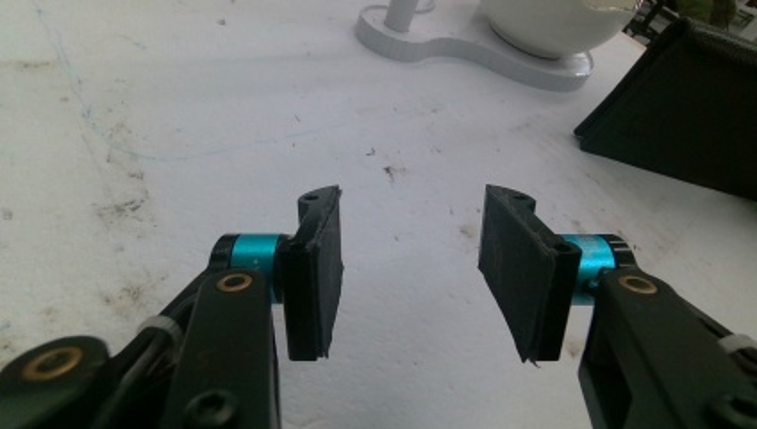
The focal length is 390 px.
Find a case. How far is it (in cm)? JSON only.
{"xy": [677, 108], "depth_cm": 25.2}
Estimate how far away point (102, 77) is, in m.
0.186
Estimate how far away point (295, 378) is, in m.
0.124
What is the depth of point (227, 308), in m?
0.064
